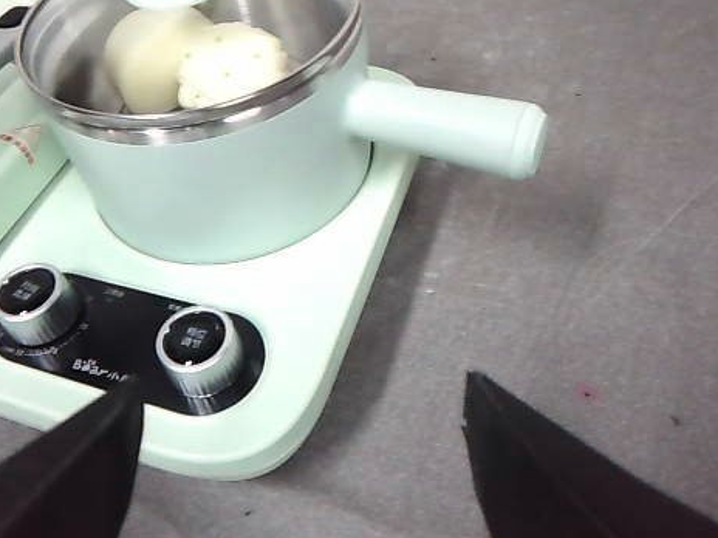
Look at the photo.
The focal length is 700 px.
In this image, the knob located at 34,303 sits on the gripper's left.
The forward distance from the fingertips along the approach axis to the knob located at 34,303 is seventeen centimetres.
